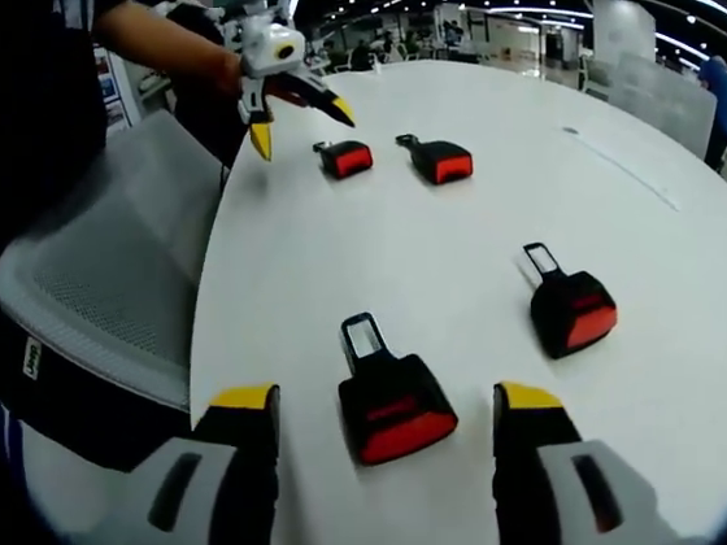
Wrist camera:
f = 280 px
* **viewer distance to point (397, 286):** 7.6 in
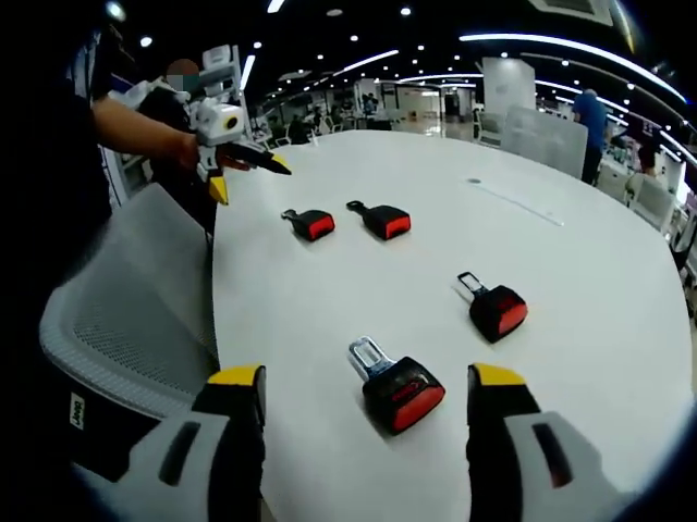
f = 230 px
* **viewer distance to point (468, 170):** 22.7 in
